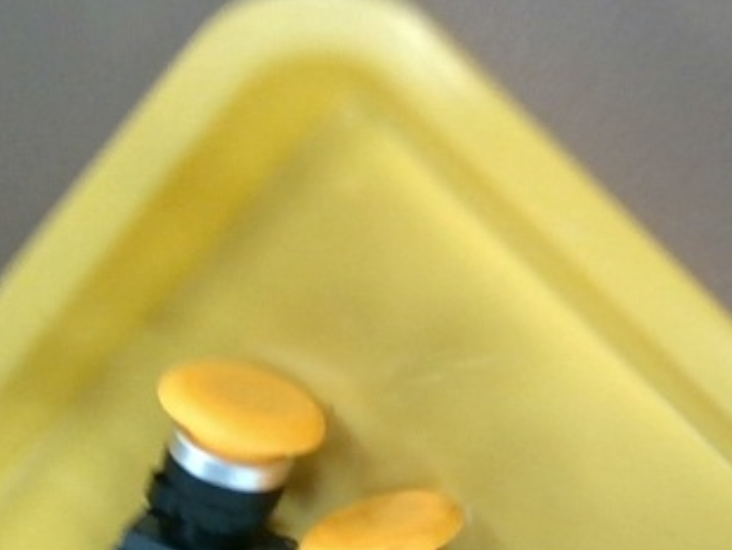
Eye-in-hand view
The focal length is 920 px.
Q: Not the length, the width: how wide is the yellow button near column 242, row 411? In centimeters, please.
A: 3.6
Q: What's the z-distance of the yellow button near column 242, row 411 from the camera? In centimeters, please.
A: 21.2
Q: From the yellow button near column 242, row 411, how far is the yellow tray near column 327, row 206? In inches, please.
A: 2.2
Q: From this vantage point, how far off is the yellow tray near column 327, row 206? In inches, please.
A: 9.0
